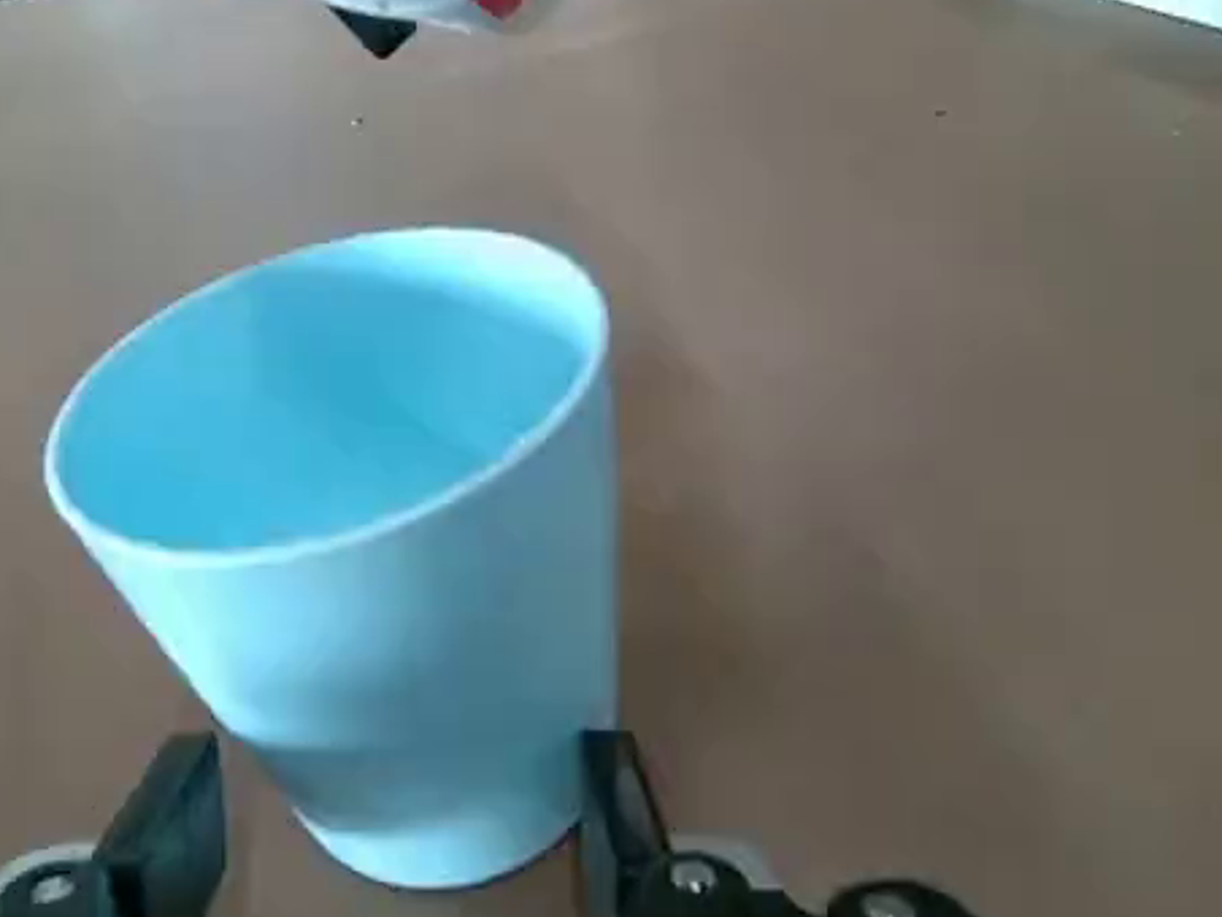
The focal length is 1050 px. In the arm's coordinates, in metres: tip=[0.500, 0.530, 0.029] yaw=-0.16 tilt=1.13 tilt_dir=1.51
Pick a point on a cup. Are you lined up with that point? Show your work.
Cup: at (366, 558)
Spot straight below the gripper: (443, 863)
Offset right in the image: about 0.010 m (as if seen from straight overhead; perspective puts the point's pixel left of the landing spot)
Offset up in the image: about -0.018 m (as if seen from straight overhead; perspective puts the point's pixel above the landing spot)
Image right, in the arm's axes = (cos(yaw), sin(yaw)) = (cos(-0.16), sin(-0.16)) = (0.987, -0.159)
Image up, in the arm's axes = (-sin(yaw), cos(yaw)) = (0.159, 0.987)
Move = offset right * image right + offset up * image up = 0.010 * (0.987, -0.159) + (-0.018) * (0.159, 0.987) = (0.007, -0.019) m
New position = tip + move = (0.500, 0.530) + (0.007, -0.019) = (0.507, 0.511) m
Length of the move = sqrt(0.007^2 + (-0.019)^2) = 0.02025 m
Lined up (within 0.02 m)? 0.02025 >= 0.02, so no
